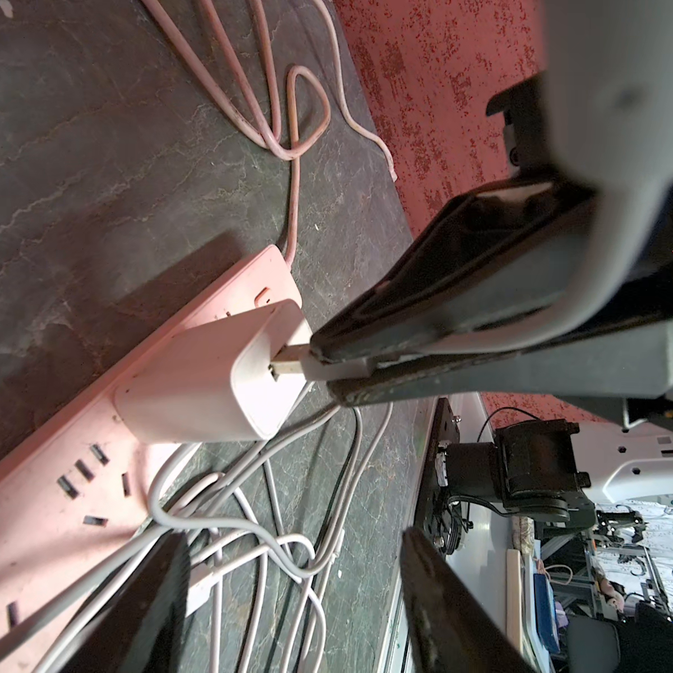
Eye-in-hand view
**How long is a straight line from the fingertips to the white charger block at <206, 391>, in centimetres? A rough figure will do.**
4

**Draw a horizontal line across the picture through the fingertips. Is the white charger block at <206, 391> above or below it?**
above

